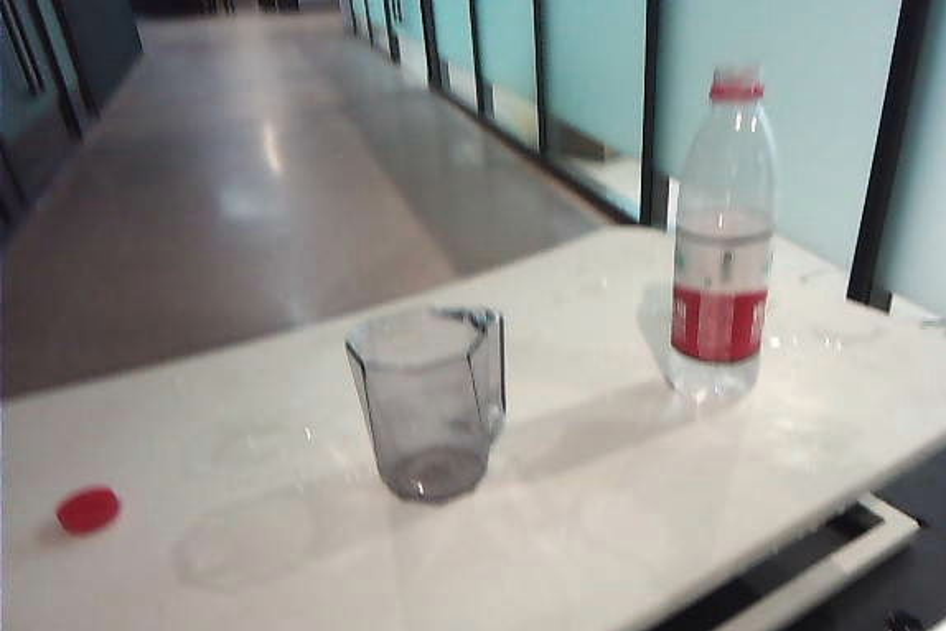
- Check whether the bottle measures more than 4.4 cm from side to side.
(1) Yes
(2) No
- 1
- How far does the bottle extend at its longest?
(1) 22.6 cm
(2) 48.5 cm
- 1
- In terms of distance to the camera, which is greater: the bottle or the mug?
(1) the bottle
(2) the mug
- 1
